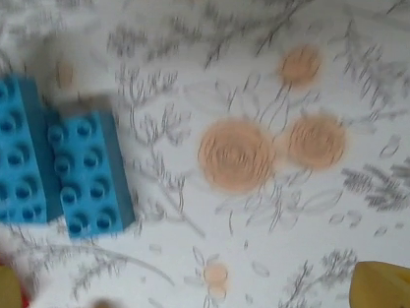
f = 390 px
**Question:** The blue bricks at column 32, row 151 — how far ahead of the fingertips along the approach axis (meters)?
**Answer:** approx. 0.095 m

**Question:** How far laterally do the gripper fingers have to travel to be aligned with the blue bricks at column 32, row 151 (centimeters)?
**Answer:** left: 7.2 cm

